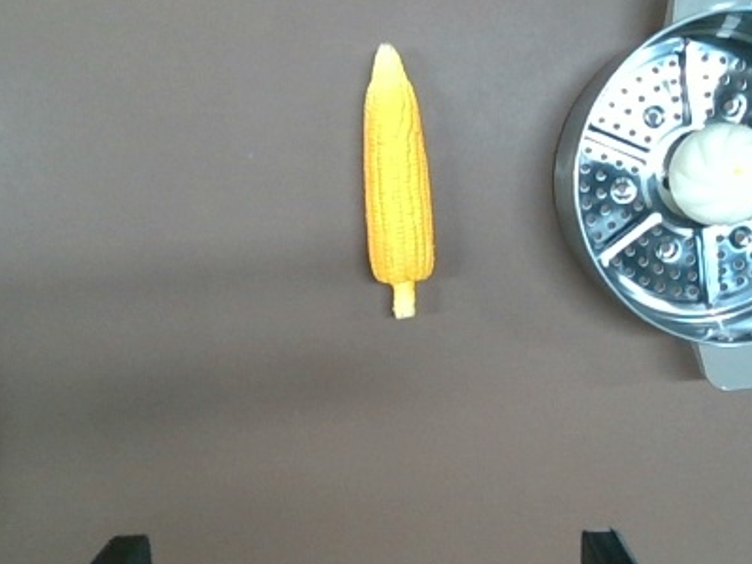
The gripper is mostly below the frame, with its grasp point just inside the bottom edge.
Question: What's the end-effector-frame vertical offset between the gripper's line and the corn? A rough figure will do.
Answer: up: 11 centimetres

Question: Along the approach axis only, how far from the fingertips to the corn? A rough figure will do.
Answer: approximately 40 centimetres

